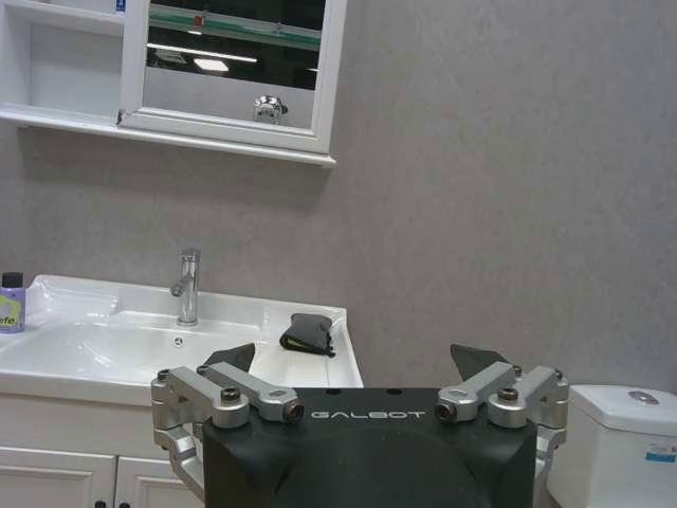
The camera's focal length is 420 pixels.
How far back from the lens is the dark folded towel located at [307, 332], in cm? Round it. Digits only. 97
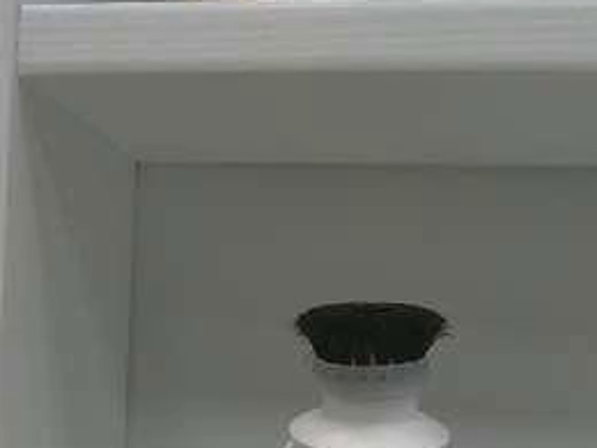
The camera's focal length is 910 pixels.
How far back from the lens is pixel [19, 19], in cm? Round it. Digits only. 22
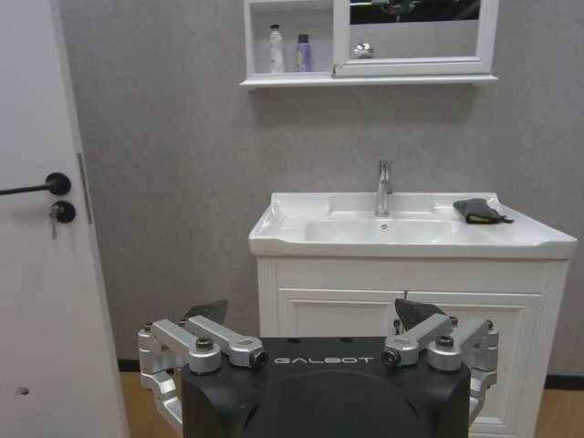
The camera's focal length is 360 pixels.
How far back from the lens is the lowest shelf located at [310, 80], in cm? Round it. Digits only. 111
